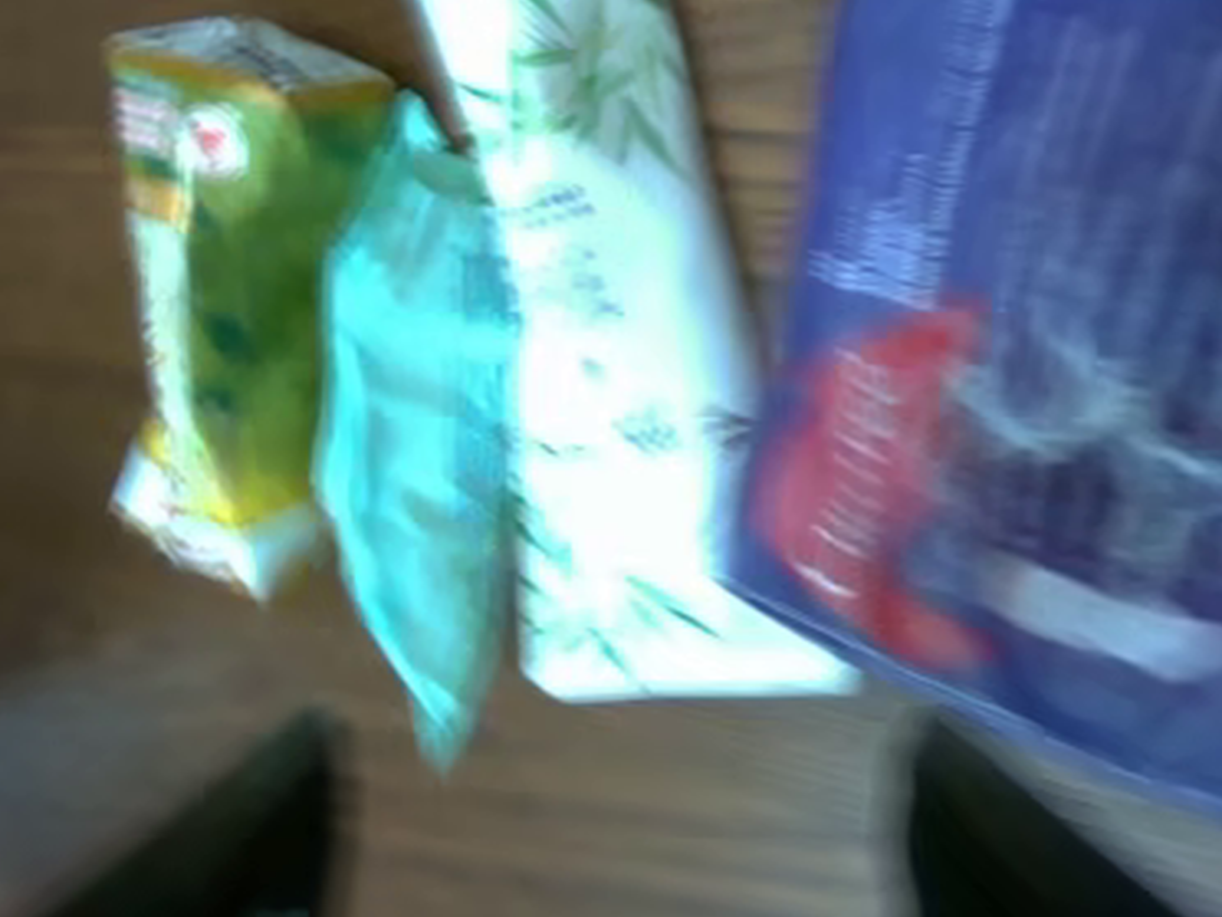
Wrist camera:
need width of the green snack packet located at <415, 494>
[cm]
3.8 centimetres
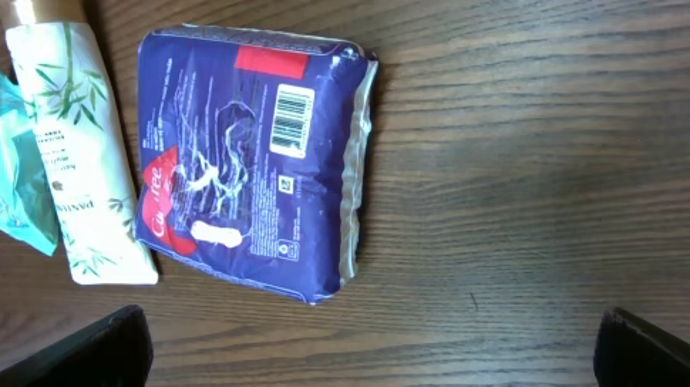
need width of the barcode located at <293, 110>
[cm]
1.8 centimetres
